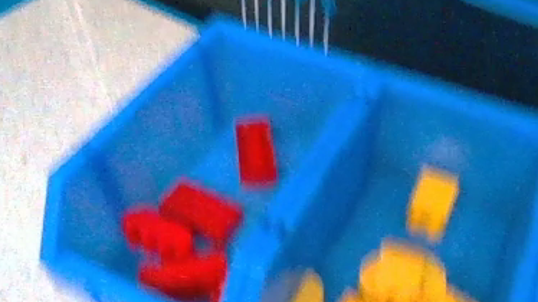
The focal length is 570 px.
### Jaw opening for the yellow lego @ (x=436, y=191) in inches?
1.3 in or so.

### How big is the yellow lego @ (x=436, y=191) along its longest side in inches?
2.2 in or so.

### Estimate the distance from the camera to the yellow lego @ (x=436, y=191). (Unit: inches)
About 18.3 in.

